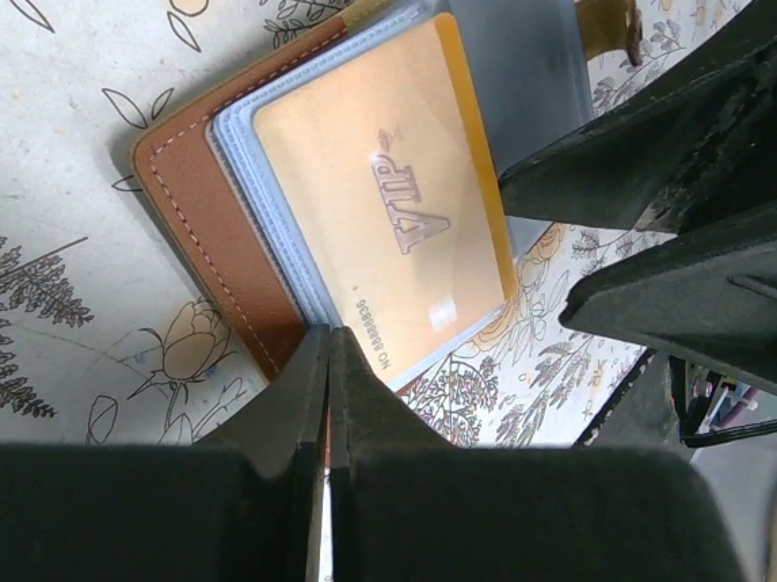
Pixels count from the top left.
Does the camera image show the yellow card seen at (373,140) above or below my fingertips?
Above.
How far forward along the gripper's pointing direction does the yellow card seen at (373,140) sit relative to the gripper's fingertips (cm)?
2.6 cm.
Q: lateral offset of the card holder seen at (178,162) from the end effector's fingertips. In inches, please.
Left by 1.2 in.
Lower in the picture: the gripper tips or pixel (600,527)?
Pixel (600,527).
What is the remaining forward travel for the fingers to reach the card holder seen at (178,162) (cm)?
0.7 cm.
